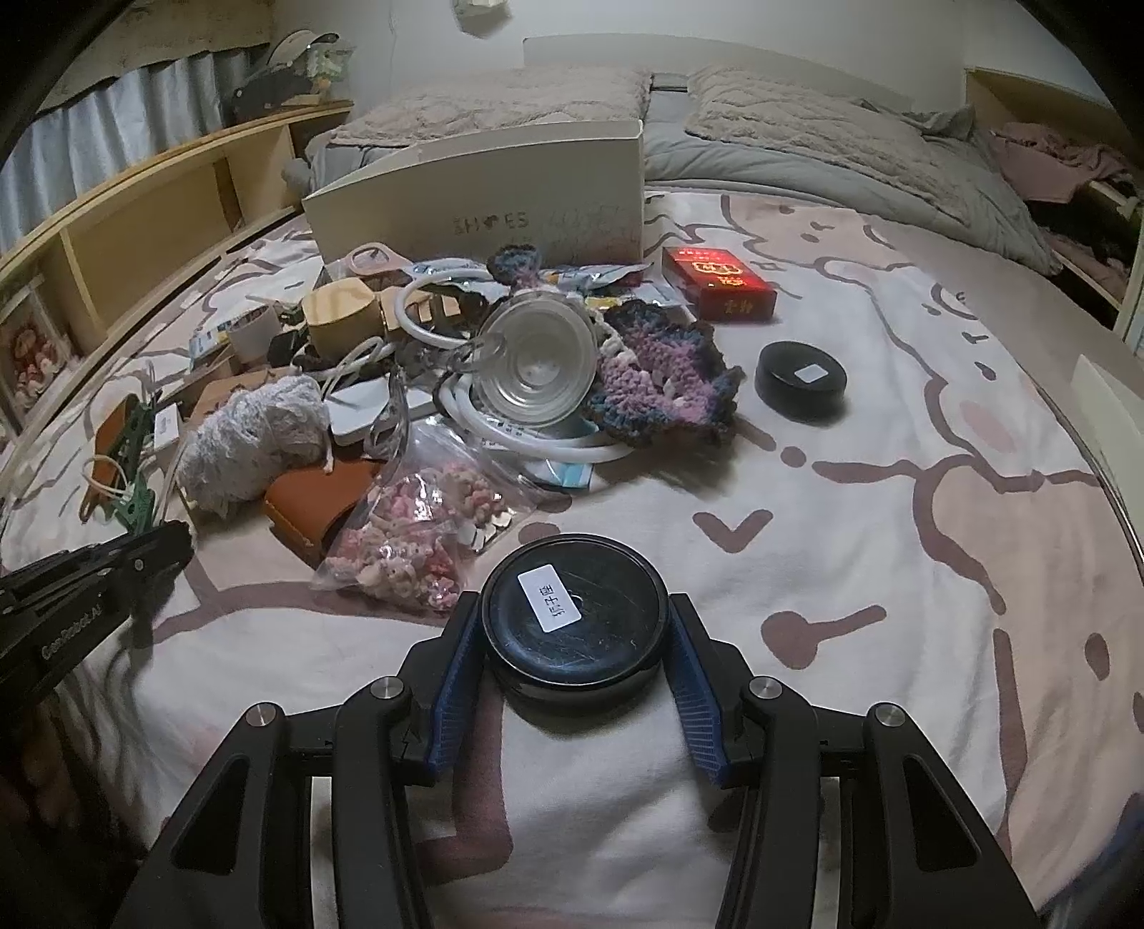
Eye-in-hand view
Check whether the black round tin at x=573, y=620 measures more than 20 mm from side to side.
yep
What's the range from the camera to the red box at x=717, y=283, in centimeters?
24.8 cm
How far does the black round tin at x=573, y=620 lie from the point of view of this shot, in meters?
0.103 m
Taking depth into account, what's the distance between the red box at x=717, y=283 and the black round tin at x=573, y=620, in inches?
9.3 in
